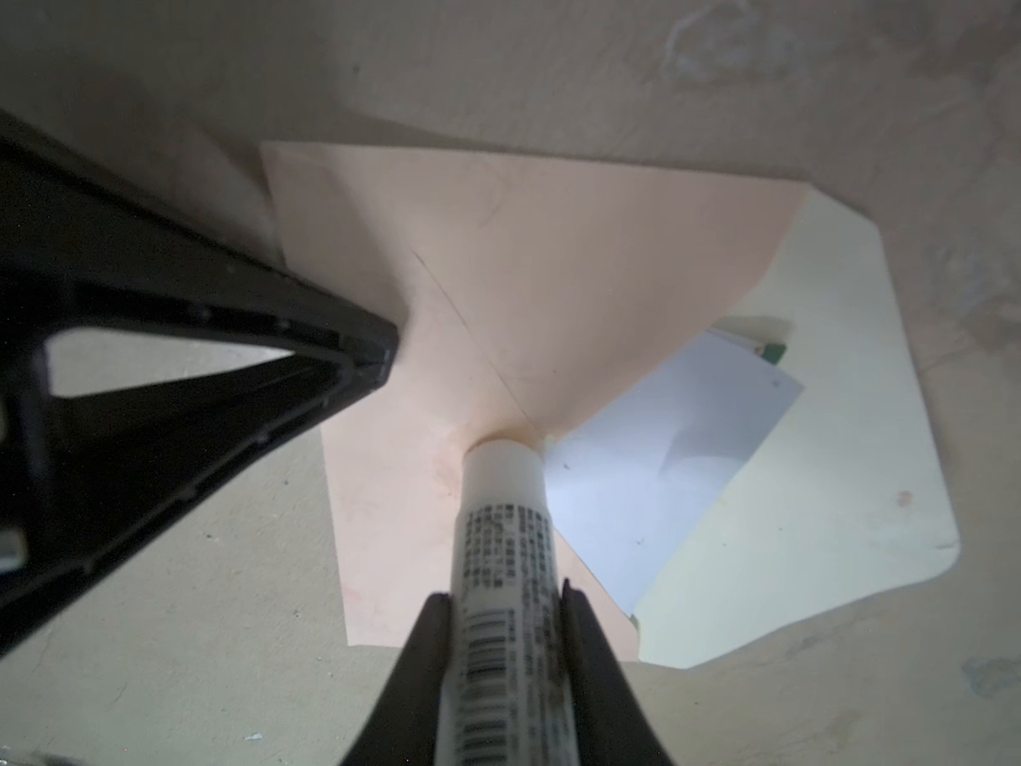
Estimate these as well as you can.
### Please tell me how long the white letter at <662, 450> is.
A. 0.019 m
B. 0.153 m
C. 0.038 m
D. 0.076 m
D

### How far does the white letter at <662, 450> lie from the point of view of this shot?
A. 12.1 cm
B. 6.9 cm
A

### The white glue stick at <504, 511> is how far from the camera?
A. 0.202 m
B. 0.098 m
B

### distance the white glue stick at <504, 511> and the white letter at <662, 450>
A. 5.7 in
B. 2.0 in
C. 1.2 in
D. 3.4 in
B

